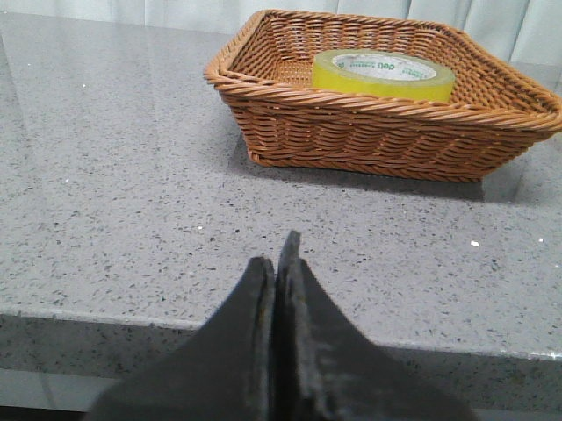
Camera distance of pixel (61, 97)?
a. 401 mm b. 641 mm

a. 401 mm

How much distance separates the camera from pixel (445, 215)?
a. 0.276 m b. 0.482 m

a. 0.276 m

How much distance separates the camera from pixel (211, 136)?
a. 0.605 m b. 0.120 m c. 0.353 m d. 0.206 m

c. 0.353 m

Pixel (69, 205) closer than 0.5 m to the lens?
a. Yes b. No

a. Yes

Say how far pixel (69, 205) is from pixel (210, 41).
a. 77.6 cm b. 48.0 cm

b. 48.0 cm

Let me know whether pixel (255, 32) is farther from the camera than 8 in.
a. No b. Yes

b. Yes

